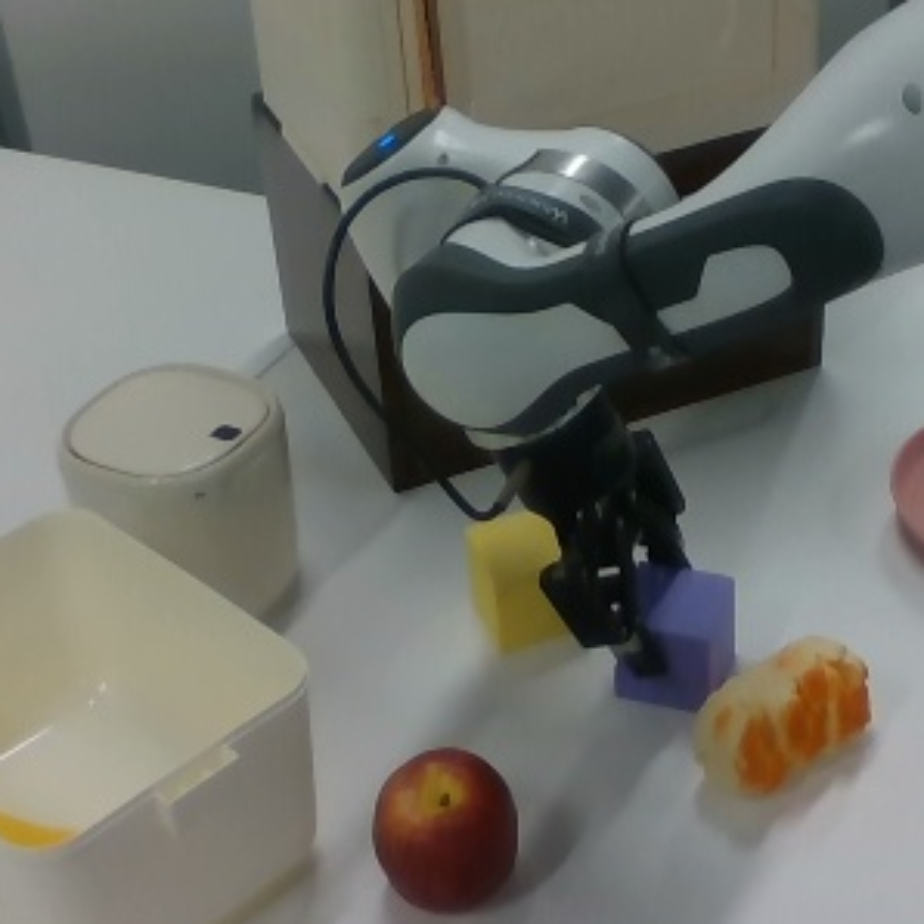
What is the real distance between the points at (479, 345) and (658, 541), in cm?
31.9
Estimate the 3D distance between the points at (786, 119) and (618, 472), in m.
0.308
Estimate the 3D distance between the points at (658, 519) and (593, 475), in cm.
8.6
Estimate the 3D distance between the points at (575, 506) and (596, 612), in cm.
5.9
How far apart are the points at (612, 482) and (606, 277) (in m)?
0.250
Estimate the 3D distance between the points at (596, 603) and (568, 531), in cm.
4.3
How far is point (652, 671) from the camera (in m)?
1.090
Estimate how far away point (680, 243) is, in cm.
79.8
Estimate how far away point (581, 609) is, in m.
1.048
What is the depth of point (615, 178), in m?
0.926
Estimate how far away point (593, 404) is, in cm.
105.1
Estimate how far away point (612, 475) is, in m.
1.048
